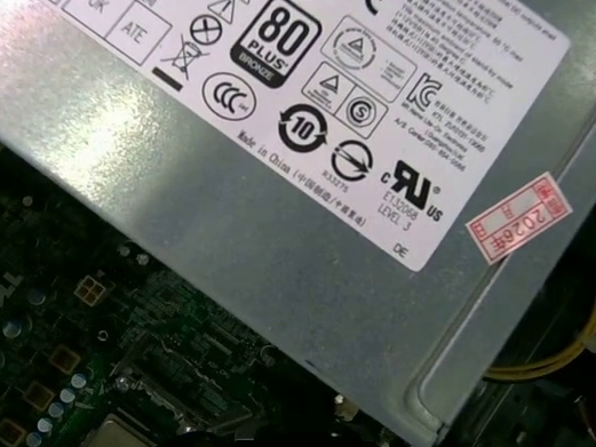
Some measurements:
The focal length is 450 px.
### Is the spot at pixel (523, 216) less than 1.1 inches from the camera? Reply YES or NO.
NO.

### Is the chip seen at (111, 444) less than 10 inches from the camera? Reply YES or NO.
YES.

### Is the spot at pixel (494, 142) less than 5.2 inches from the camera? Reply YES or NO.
YES.

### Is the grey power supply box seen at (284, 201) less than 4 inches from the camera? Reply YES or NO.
YES.

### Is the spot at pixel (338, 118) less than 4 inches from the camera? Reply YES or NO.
YES.

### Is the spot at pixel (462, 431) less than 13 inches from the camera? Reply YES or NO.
YES.

